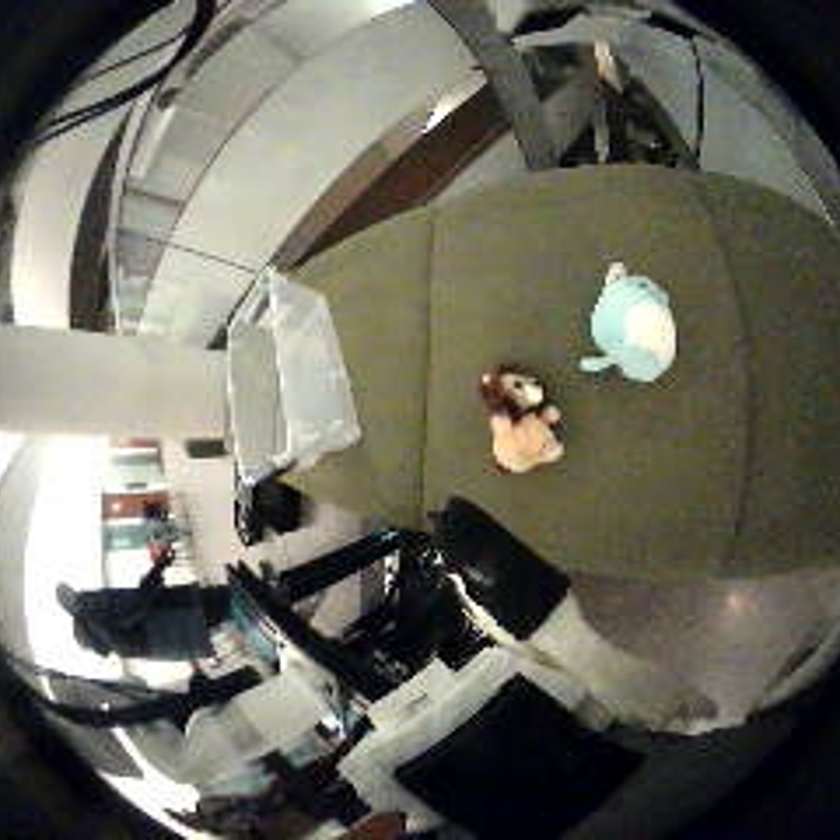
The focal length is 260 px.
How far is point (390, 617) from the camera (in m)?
0.627
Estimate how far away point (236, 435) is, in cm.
57.3
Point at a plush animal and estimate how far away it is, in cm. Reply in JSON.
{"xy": [523, 414], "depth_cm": 33.9}
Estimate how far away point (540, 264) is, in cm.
38.6
